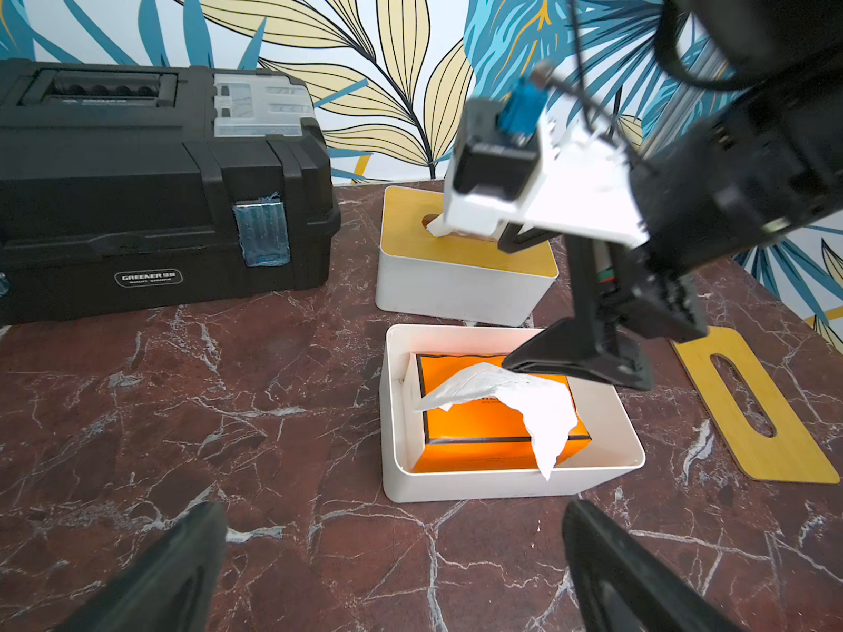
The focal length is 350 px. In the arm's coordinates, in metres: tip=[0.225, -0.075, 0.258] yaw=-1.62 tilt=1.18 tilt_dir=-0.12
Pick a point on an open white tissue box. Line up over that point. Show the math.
Open white tissue box: pixel (462, 487)
Spot straight below the gripper: (339, 594)
Gap right in the picture ≈ 0.099 m
Gap up in the picture ≈ 0.068 m
Picture right, in the arm's axes = (cos(yaw), sin(yaw)) = (cos(-1.62), sin(-1.62)) = (-0.049, -0.999)
Picture up, in the arm's axes = (-sin(yaw), cos(yaw)) = (0.999, -0.049)
Move = gap right · picture right + gap up · picture up = 0.099 · (-0.049, -0.999) + 0.068 · (0.999, -0.049) = (0.063, -0.102) m
New position = tip + move = (0.225, -0.075) + (0.063, -0.102) = (0.288, -0.177) m
Distance to move = √(0.063² + (-0.102)²) = 0.120 m
Already lined up (within 0.02 m)? 0.120 ≥ 0.02, so no
